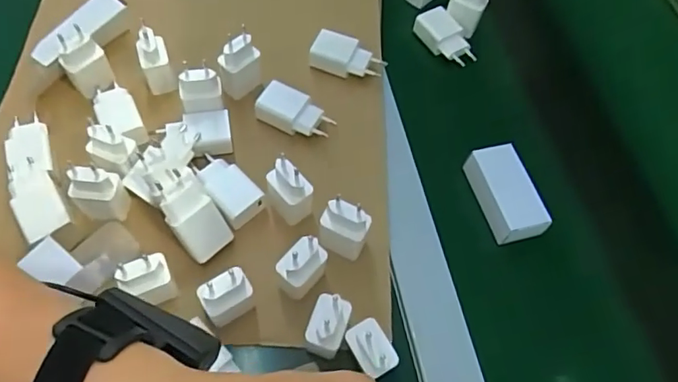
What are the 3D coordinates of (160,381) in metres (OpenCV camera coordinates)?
(-0.077, 0.082, 0.225)

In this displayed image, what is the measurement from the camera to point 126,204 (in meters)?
0.468

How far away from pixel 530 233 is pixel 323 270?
0.655ft

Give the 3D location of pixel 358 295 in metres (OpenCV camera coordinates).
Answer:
(0.017, 0.092, 0.468)

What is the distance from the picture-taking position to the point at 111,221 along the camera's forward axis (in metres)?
0.463

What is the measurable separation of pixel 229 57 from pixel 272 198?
145 millimetres

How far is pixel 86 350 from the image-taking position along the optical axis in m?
0.227

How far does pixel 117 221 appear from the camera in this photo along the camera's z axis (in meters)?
0.464

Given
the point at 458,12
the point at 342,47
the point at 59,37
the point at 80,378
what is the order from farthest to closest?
1. the point at 458,12
2. the point at 342,47
3. the point at 59,37
4. the point at 80,378

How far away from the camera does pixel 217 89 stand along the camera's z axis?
0.497 m

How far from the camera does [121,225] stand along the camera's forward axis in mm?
464

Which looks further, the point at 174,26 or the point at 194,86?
the point at 174,26

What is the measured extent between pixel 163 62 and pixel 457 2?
1.110 ft

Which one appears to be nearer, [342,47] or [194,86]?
[194,86]

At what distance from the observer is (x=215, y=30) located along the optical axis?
73.3 centimetres

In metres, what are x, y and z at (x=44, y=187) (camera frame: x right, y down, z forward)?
(-0.259, -0.003, 0.448)

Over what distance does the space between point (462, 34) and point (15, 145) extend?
0.486 meters

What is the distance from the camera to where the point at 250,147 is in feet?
1.821

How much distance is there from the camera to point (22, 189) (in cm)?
44.3

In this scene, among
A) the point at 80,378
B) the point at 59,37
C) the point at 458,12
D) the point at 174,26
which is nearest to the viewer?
the point at 80,378

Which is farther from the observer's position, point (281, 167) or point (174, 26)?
point (174, 26)

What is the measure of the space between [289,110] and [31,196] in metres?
0.244

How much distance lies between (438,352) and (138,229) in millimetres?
501
